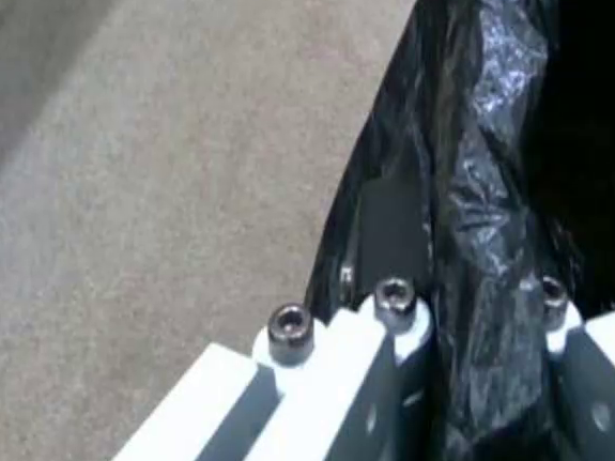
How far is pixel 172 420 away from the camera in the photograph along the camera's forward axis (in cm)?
7.8

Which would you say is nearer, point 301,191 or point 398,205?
point 398,205

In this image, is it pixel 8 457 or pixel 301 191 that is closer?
pixel 8 457

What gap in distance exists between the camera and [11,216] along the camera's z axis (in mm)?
468

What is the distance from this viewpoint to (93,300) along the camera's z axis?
17.44 inches

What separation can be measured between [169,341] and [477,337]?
371 mm

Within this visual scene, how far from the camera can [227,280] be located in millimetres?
447

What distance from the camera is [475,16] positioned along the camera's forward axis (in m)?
0.107

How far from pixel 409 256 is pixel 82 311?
15.26 inches

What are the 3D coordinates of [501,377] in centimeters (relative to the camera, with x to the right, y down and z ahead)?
(3.3, 1.9, 8.7)

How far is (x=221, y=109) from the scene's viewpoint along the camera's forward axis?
506 millimetres

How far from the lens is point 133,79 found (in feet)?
1.699

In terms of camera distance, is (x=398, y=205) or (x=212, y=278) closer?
(x=398, y=205)

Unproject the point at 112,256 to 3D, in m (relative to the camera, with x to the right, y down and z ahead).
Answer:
(-0.156, 0.014, 0.455)

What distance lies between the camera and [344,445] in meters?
0.077

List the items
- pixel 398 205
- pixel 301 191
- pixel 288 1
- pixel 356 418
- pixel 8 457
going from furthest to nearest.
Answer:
1. pixel 288 1
2. pixel 301 191
3. pixel 8 457
4. pixel 398 205
5. pixel 356 418

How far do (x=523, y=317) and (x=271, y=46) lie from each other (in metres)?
0.476

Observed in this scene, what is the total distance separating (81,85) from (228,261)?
19.9 cm

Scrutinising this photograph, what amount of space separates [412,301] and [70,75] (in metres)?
0.500

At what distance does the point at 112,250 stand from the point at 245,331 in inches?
4.79

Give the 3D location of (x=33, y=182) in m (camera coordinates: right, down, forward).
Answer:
(-0.229, -0.032, 0.479)

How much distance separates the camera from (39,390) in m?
0.420

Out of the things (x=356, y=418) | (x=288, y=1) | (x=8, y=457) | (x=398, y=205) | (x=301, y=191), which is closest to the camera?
(x=356, y=418)
